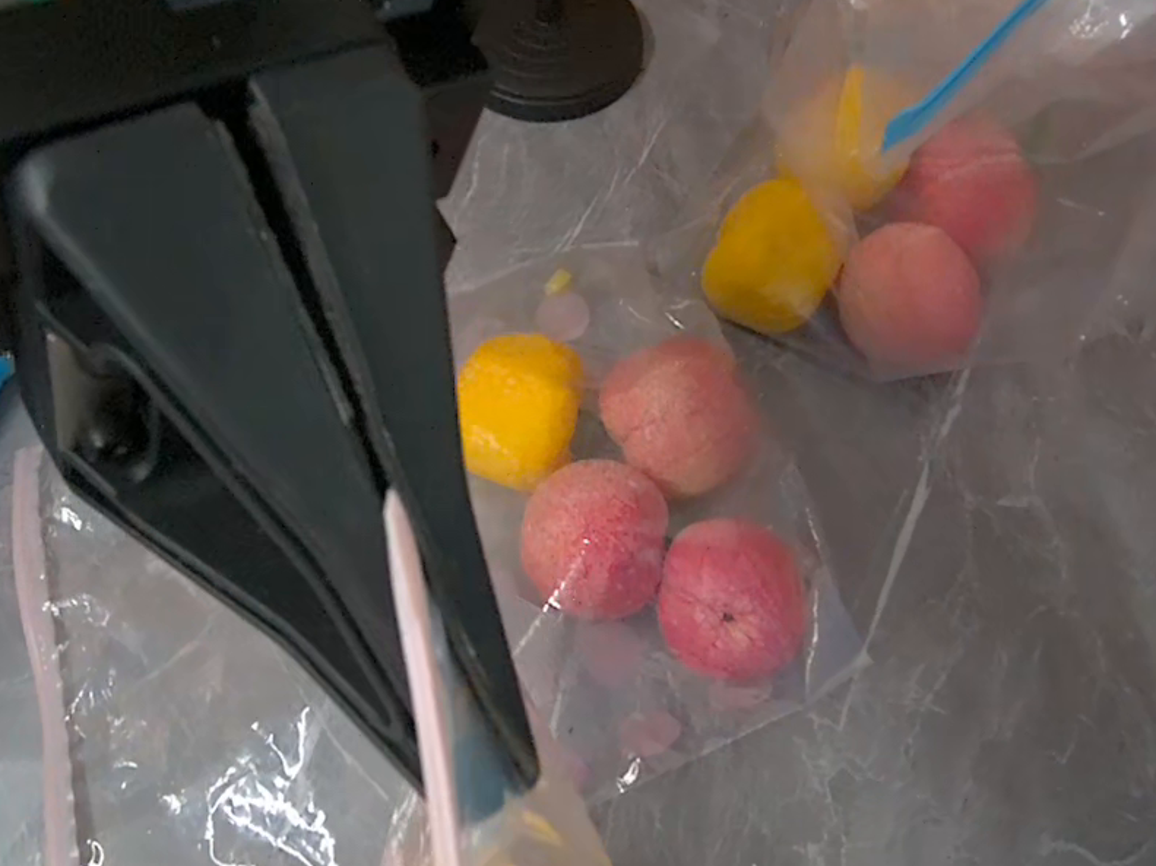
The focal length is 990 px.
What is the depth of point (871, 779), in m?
0.39
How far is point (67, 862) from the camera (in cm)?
39.1
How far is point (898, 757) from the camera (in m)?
0.40
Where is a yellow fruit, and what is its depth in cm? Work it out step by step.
Position in the image: (779, 240)
Edges: (719, 227), (831, 284)
Size in the image = sqrt((831 - 719)^2 + (284 - 227)^2) = 126 px
Actual size ≈ 5.7 cm
Distance = focal length * actual size / size in the image = 990 * 5.7 / 126 = 44.8 cm
